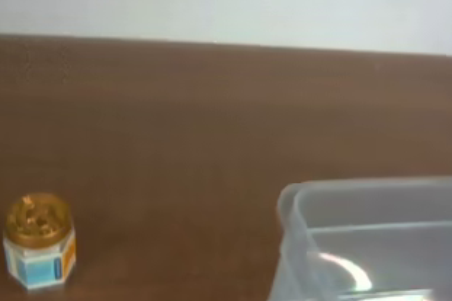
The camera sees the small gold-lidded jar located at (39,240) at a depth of 272 millimeters.
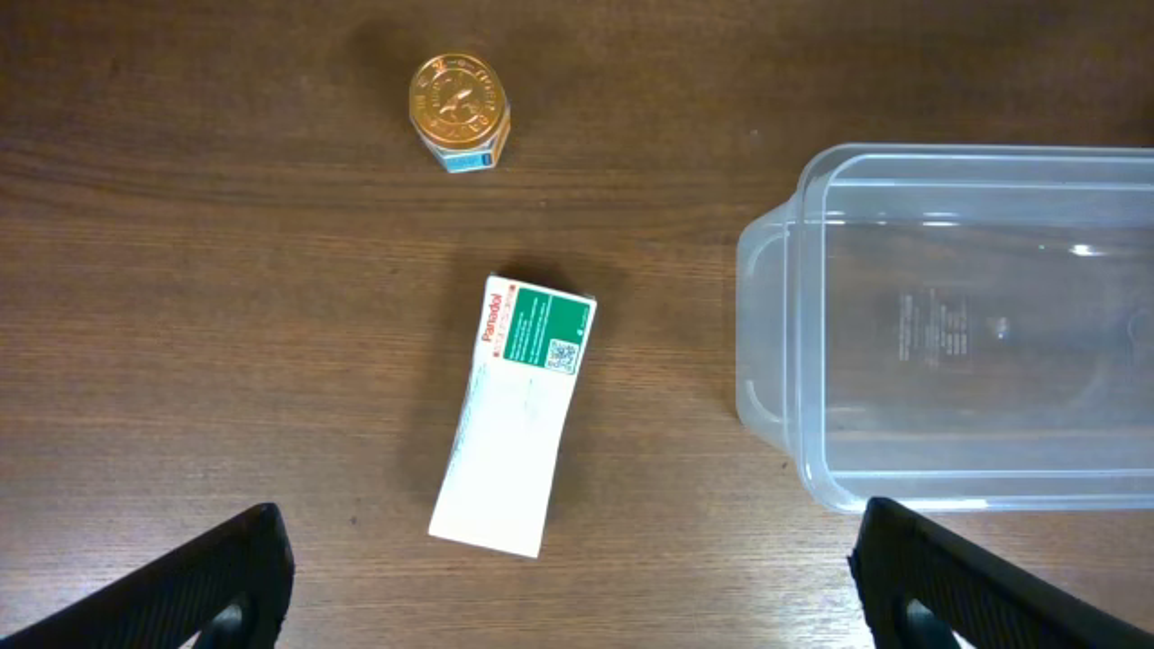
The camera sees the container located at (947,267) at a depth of 315 millimeters.
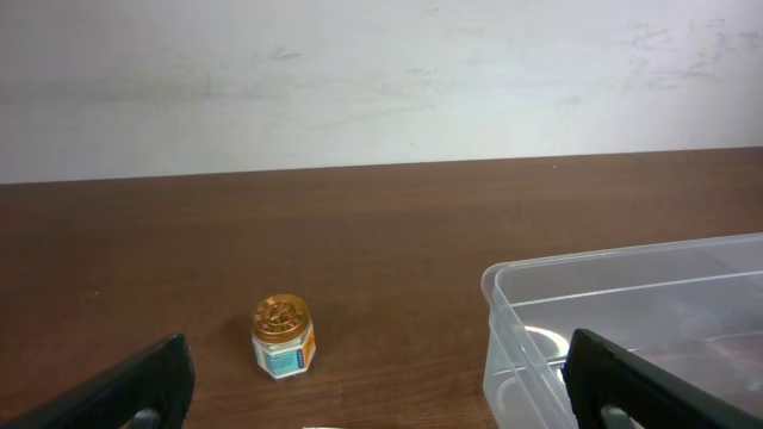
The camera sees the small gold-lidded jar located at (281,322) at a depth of 266 millimeters.
